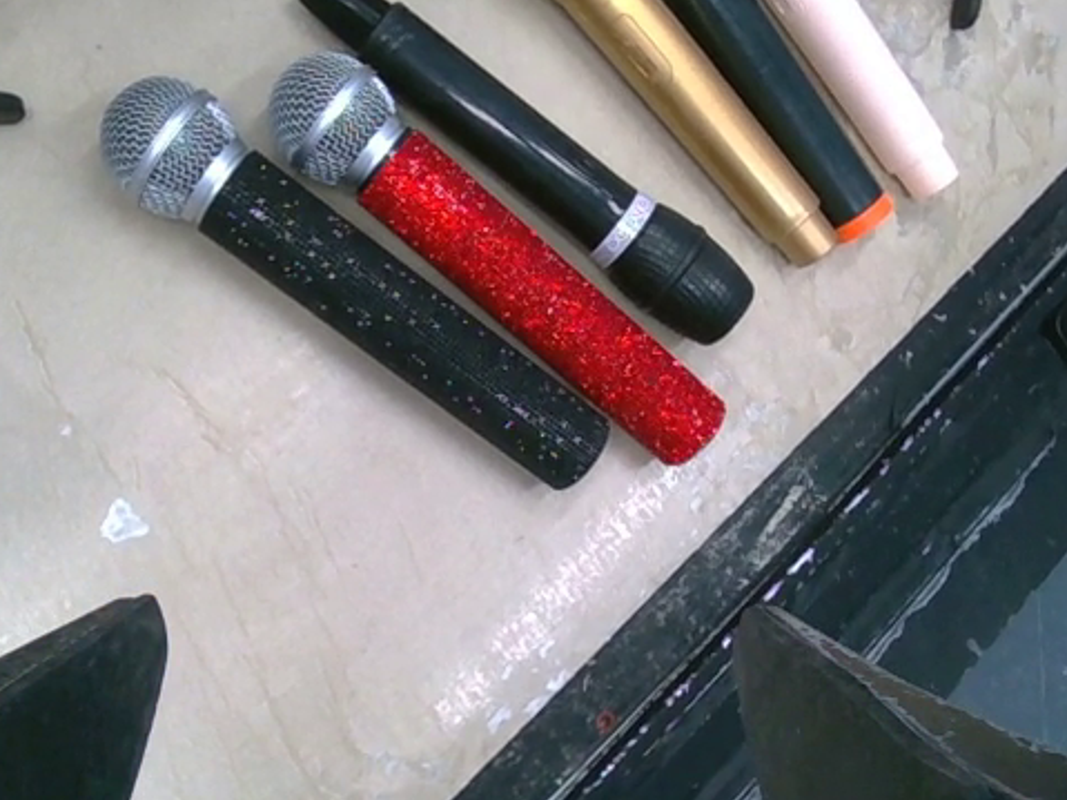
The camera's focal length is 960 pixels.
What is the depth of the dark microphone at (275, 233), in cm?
37.1
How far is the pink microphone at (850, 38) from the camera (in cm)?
44.7
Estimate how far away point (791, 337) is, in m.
0.48
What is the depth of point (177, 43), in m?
0.40
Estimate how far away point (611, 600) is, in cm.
44.5
